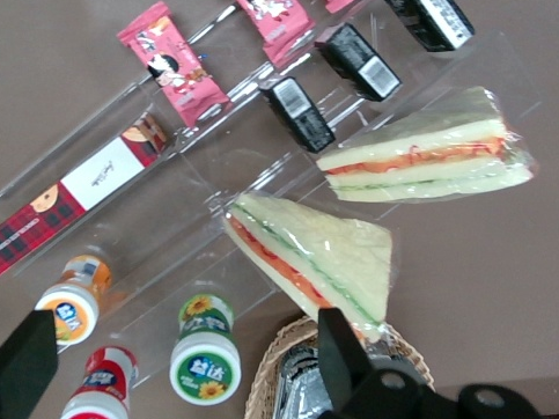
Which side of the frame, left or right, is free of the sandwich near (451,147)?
Left
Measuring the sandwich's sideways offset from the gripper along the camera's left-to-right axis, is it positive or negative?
Positive
